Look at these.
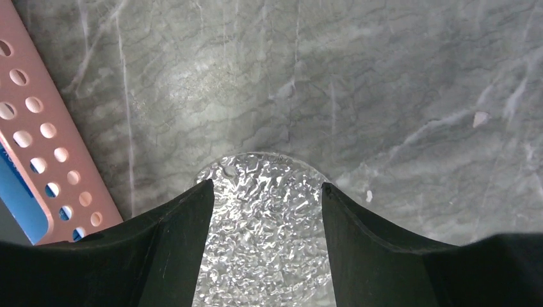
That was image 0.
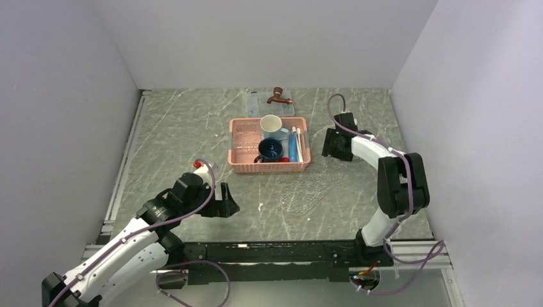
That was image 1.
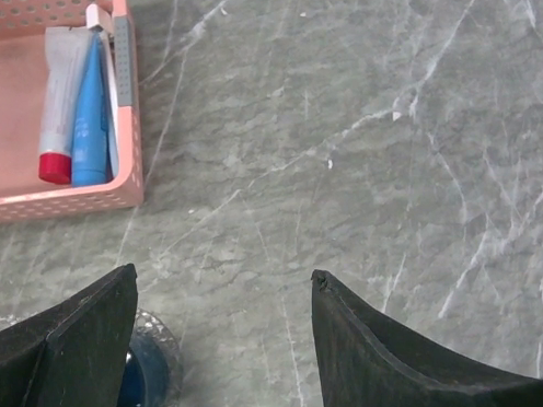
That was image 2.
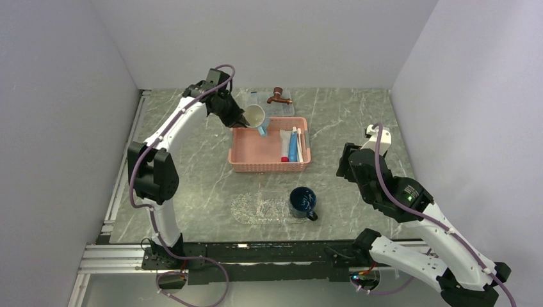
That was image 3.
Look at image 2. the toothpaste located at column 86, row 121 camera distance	41 cm
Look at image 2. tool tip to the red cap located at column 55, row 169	31 cm
